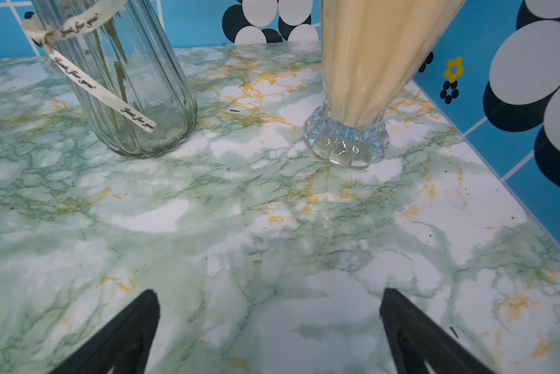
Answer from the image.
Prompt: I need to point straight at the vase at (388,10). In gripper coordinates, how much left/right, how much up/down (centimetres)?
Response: 7.4cm to the right; 10.6cm up

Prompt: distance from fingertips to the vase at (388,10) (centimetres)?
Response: roughly 16.7cm

